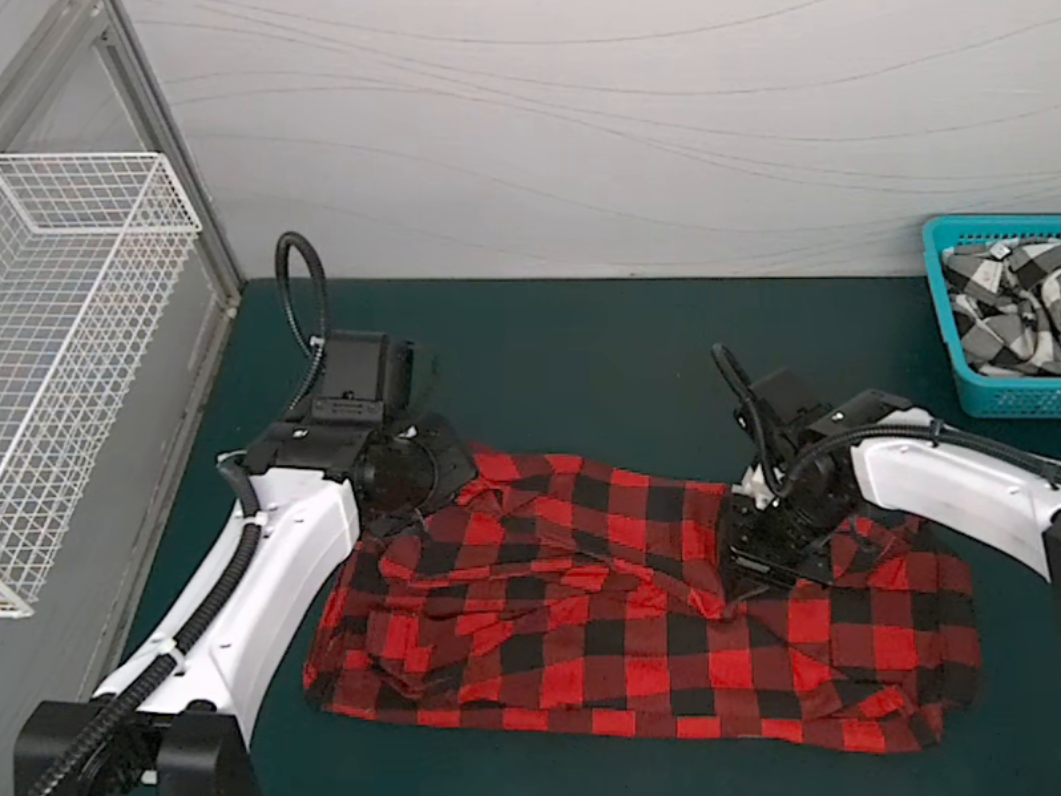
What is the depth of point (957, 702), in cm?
89.6
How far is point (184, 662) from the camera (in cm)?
46.2
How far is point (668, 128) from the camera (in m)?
1.124
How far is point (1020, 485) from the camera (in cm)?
59.0
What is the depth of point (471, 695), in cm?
88.5
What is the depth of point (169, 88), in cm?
106.2
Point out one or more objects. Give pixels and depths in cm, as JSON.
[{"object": "black white checked shirt", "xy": [1025, 306], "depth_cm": 111.6}]
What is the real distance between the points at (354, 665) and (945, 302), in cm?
72.3
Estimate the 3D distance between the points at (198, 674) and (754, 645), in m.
0.552
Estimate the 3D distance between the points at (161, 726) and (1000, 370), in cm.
90.3
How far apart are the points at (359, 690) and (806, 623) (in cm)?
42.0
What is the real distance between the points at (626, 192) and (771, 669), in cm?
57.1
